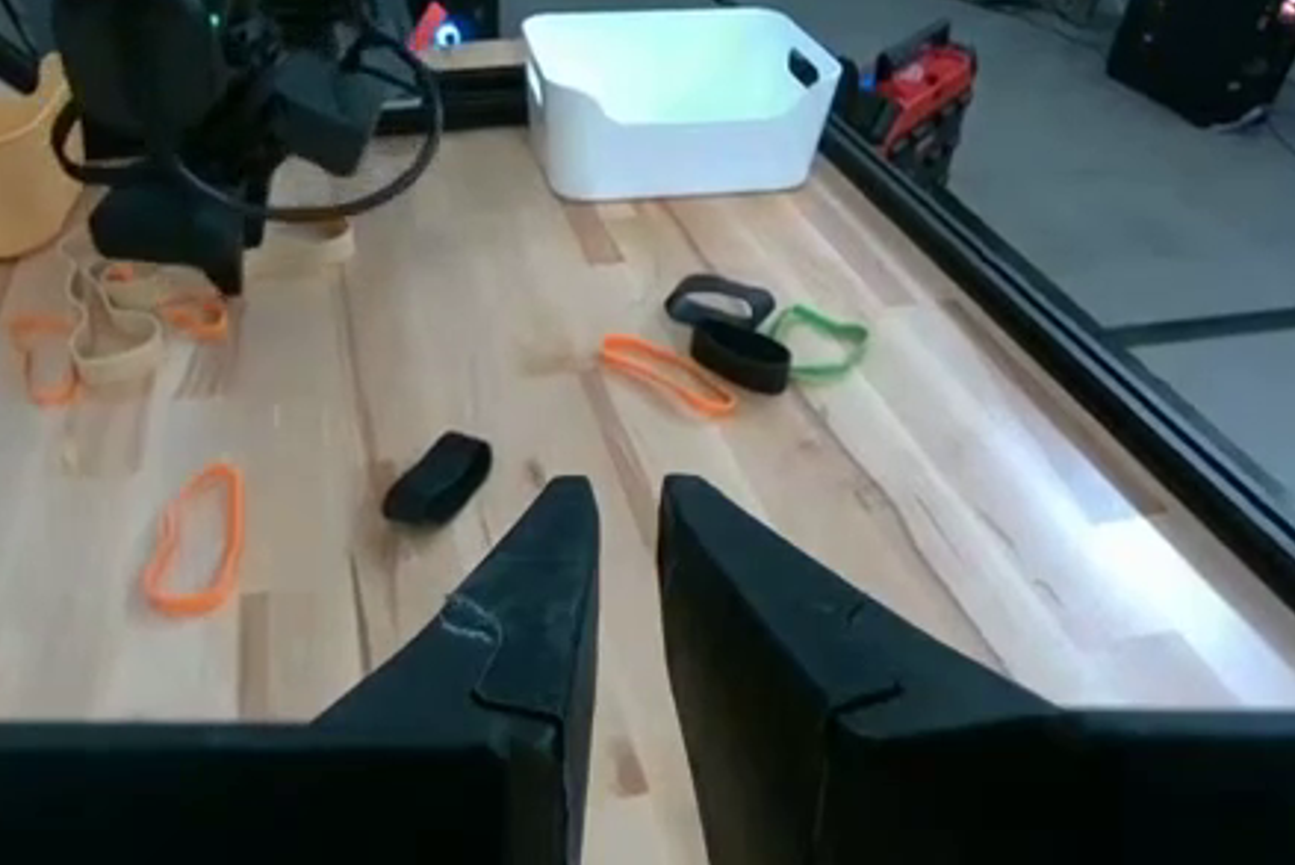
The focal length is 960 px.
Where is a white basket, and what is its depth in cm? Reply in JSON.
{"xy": [679, 92], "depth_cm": 70.2}
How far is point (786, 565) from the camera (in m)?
0.081
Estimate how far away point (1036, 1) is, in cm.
367.7
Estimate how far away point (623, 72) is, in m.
0.683
